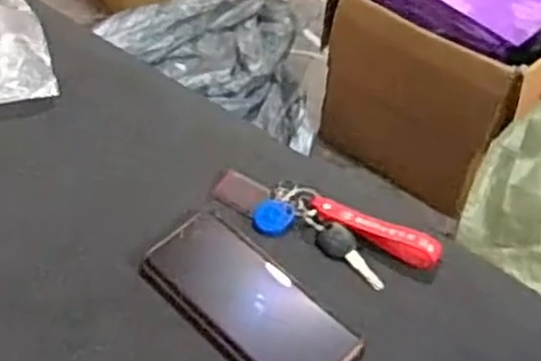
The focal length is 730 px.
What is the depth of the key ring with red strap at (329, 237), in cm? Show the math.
Opposite edges: (213, 189), (433, 275)
True size ≈ 18.6 cm
Size in pixels = √((433 − 213)² + (275 − 189)²) = 236 px
Distance = focal length × true size ÷ size in pixels = 730 × 18.6 ÷ 236 = 57.5 cm
